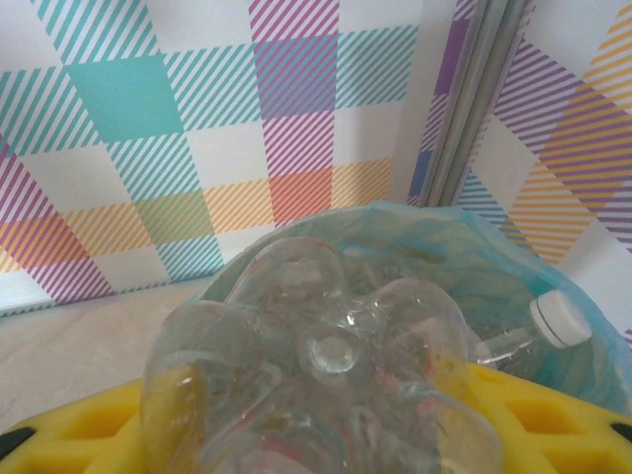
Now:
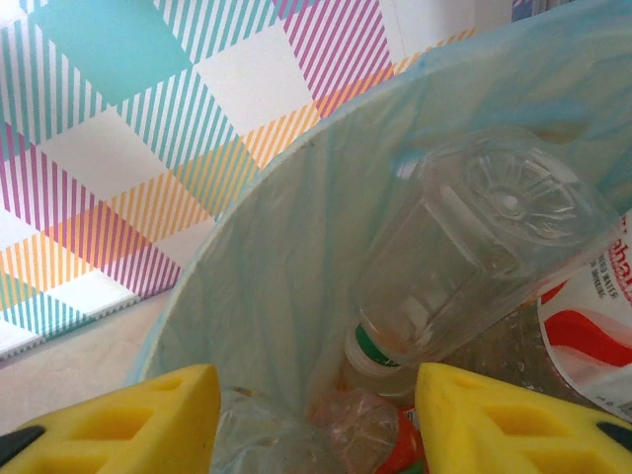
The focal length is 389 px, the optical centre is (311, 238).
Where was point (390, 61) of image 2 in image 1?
[331, 165]
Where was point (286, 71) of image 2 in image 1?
[254, 153]
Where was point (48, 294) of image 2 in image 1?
out of view
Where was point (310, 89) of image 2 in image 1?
[268, 169]
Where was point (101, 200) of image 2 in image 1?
[57, 212]
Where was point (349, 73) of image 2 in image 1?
[300, 165]
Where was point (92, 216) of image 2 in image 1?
[42, 223]
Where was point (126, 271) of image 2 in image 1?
[53, 276]
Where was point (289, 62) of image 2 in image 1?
[259, 148]
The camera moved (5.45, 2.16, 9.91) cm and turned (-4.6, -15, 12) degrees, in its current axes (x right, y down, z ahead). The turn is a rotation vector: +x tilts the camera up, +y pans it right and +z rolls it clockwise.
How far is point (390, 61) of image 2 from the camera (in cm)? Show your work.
In image 1: (331, 165)
Lens distortion: small
Without the rotation = (331, 165) rotated by (4.6, 15, -12) degrees = (417, 114)
Shift in y = 114 - 61 = 53 px
Pixels from centre = 114 - 238 = -124 px
Depth = (focal length · move down - pixels from centre · move ahead) / shift = (389 · 2.16 - (-124) · 9.91) / 53 = (840.24 - (-1228.84)) / 53 = 2069.08 / 53 = 39.0 cm
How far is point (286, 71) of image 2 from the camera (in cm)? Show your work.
In image 1: (254, 153)
Lens distortion: small
Without the rotation = (254, 153) rotated by (4.6, 15, -12) degrees = (336, 124)
Shift in y = 124 - 71 = 53 px
Pixels from centre = 124 - 238 = -114 px
Depth = (focal length · move down - pixels from centre · move ahead) / shift = (389 · 2.16 - (-114) · 9.91) / 53 = (840.24 - (-1129.74)) / 53 = 1969.98 / 53 = 37.2 cm
